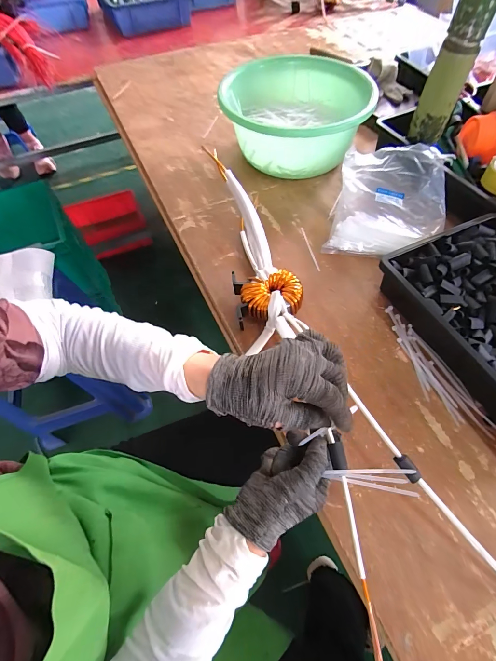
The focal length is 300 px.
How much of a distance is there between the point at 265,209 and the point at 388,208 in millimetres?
238

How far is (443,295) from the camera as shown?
41.5 cm

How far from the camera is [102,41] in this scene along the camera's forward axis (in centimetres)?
126.2

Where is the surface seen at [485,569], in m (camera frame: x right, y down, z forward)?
(0.259, 0.261, 0.273)

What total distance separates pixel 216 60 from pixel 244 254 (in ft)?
2.745

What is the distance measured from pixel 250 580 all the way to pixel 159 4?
1.686 m

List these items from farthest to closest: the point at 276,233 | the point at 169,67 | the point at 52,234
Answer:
the point at 52,234, the point at 169,67, the point at 276,233

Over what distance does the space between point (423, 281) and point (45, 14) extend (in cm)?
165.6

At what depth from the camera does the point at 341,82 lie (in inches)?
28.80

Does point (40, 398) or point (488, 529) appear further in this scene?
point (40, 398)

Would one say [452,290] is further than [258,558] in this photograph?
Yes

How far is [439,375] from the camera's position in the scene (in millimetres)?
403

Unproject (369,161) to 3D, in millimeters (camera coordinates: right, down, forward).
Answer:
(245, -321, 614)

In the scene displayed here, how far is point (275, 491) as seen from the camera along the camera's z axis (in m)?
0.268

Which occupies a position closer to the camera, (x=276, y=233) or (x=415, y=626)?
(x=415, y=626)

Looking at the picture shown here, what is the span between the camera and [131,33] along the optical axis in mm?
1299

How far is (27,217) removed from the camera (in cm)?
126.0

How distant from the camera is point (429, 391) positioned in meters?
0.394

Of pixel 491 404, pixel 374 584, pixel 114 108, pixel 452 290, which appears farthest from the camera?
pixel 114 108

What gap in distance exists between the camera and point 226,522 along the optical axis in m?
0.273

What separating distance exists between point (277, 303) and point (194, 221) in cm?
30.3

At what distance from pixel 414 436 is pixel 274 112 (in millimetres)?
752

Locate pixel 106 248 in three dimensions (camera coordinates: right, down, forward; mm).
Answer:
(-719, -399, 1695)
